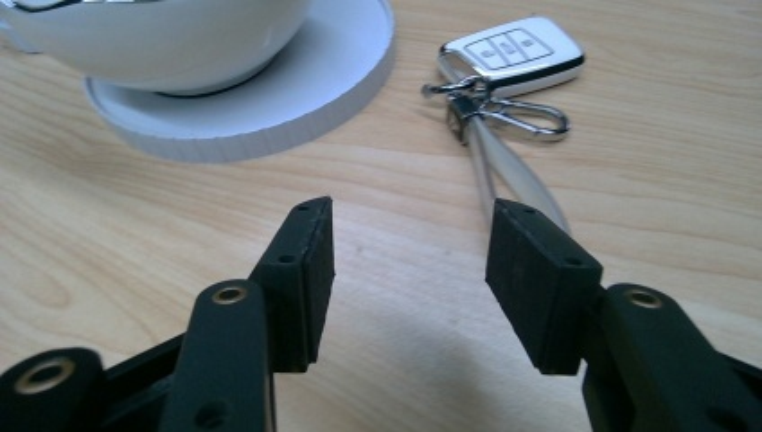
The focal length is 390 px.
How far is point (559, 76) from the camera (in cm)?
19.1
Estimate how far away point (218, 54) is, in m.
0.152
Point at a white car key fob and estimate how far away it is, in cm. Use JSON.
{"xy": [522, 54], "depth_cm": 18.8}
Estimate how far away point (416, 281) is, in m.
0.141
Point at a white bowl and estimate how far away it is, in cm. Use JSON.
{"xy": [175, 47], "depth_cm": 14.2}
